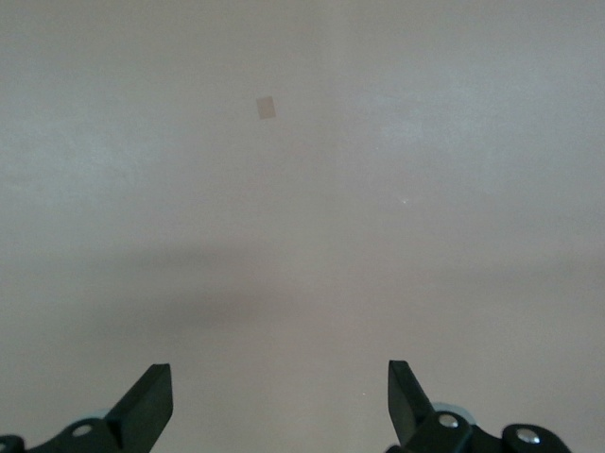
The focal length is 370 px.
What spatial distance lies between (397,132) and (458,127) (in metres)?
0.089

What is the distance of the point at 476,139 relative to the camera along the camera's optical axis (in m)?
0.531

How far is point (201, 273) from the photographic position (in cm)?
56.5

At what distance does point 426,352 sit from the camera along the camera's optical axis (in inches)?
22.73

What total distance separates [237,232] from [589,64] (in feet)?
1.834

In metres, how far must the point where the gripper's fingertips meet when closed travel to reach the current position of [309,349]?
0.435

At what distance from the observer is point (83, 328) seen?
578mm

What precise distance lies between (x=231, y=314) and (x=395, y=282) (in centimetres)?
26.1

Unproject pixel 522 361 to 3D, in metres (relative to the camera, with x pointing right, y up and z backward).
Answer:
(0.345, -0.209, -0.578)

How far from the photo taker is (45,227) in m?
0.555

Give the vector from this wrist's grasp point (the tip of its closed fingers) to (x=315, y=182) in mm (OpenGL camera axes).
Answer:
(25, 134, -380)

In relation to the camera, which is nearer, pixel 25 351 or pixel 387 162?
pixel 387 162

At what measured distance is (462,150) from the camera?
0.534m

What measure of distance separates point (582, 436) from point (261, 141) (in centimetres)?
69.8

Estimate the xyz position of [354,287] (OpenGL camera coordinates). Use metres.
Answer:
(0.075, -0.088, -0.566)

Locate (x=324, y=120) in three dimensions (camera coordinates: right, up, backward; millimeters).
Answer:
(28, 160, -531)

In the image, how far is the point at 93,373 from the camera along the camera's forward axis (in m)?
0.588

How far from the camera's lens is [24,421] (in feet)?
1.955

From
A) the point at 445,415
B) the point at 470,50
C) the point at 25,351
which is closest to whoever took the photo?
the point at 445,415

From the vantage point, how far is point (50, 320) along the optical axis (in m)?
0.576

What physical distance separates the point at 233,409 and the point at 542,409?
1.646ft

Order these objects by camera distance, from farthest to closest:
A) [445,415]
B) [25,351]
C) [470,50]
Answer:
[25,351] > [470,50] > [445,415]

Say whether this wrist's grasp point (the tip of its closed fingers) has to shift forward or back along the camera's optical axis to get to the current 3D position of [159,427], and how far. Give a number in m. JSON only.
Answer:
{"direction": "back", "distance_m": 0.029}

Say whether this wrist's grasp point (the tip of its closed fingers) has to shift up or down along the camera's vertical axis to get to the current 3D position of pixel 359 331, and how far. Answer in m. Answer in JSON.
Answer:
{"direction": "down", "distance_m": 0.097}

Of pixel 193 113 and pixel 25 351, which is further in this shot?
pixel 25 351

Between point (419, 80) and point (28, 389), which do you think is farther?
point (28, 389)

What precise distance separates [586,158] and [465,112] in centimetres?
19.2
